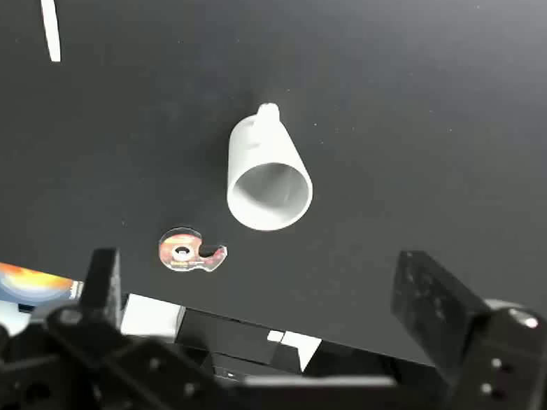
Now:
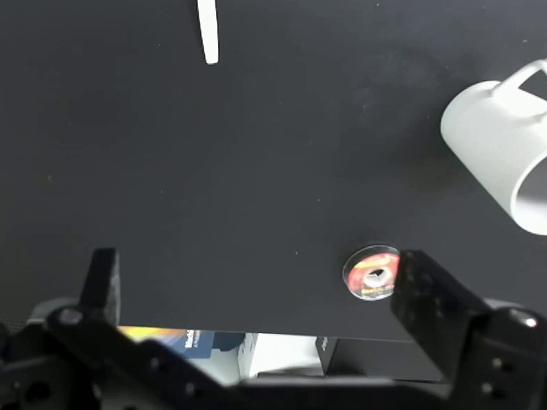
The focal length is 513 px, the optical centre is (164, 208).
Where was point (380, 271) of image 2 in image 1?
[185, 249]
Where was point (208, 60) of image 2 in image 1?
[53, 58]
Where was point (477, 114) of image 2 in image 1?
[240, 136]
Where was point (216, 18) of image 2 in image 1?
[58, 27]
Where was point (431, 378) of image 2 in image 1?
[263, 361]
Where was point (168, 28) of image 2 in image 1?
[21, 28]
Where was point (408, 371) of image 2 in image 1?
[244, 351]
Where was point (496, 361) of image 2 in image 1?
on the gripper
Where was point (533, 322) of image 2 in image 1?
on the gripper
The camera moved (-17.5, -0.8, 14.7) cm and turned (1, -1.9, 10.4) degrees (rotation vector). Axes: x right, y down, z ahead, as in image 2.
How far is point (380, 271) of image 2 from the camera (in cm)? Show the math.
Match in image 1: (185, 249)
Lens distortion: small
With the camera's turn undone = (185, 249) rotated by (-1, 1.9, -10.4) degrees = (210, 252)
Disparity in x = 210 - 380 = -170 px
Pixels from centre = 210 - 164 = 46 px
Depth = (focal length · move right - pixels from centre · move ahead) / disparity = (513 · (-17.5) - 46 · 14.7) / (-170) = (-8977.5 - 676.2) / (-170) = -9653.7 / (-170) = 56.8 cm
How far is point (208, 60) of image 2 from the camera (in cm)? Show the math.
Match in image 1: (53, 58)
Lens distortion: small
With the camera's turn undone = (53, 58) rotated by (-1, 1.9, -10.4) degrees = (47, 89)
Disparity in x = 47 - 208 = -161 px
Pixels from centre = 47 - 164 = -117 px
Depth = (focal length · move right - pixels from centre · move ahead) / disparity = (513 · (-17.5) - (-117) · 14.7) / (-161) = (-8977.5 - (-1719.9)) / (-161) = -7257.6 / (-161) = 45.1 cm
